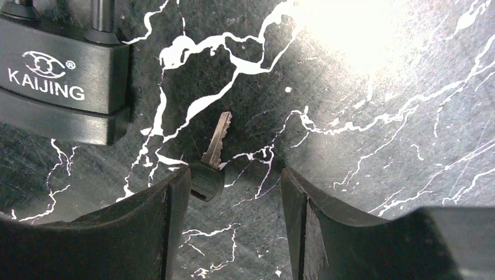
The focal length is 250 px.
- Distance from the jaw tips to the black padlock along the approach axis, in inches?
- 0.4 in.
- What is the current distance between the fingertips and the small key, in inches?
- 0.7 in.
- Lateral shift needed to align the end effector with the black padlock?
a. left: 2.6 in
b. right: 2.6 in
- a.
